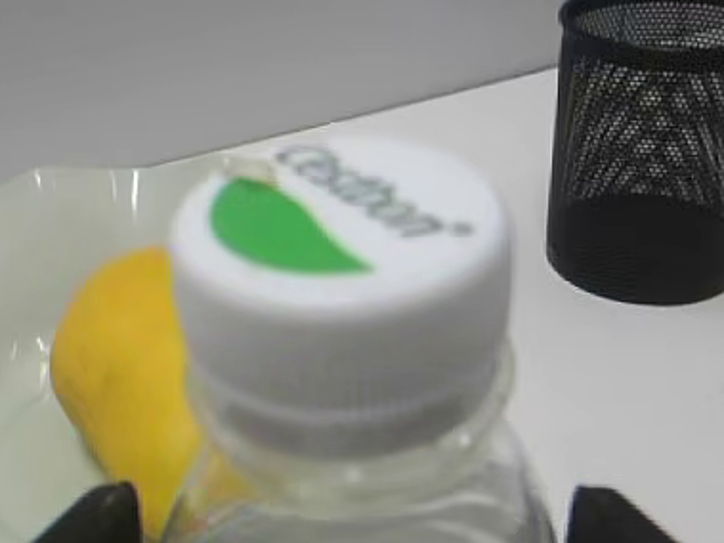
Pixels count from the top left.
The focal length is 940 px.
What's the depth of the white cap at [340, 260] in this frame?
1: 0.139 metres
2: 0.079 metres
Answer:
2
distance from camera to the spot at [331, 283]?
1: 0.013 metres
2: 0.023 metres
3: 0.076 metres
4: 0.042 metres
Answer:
3
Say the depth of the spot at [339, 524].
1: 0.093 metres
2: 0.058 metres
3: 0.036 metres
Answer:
1
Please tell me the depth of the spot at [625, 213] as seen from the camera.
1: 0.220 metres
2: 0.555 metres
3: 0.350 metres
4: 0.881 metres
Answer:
3
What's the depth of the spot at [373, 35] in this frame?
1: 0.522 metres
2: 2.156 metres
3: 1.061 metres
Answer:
1
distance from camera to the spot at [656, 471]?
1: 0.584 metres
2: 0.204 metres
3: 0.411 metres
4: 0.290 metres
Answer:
4
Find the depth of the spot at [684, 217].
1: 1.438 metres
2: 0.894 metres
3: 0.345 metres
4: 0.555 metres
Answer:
3
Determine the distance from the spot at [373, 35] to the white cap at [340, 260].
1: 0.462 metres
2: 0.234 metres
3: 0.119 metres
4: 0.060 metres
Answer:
1
